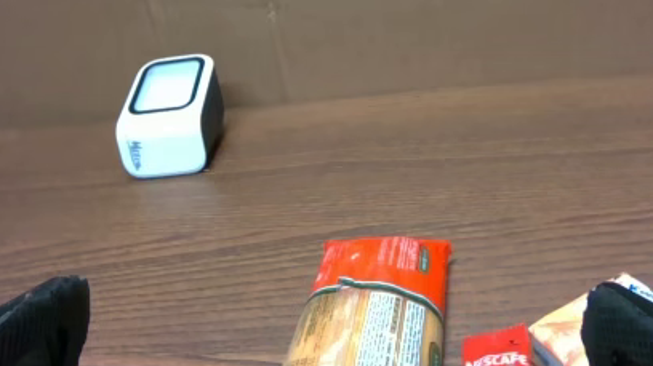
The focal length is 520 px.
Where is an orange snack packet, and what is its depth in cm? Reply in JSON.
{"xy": [365, 349], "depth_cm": 25.9}
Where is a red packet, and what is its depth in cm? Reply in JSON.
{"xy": [496, 350], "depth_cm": 24.8}
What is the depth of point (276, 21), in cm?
61.5
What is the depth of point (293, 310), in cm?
33.9
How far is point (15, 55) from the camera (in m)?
0.684
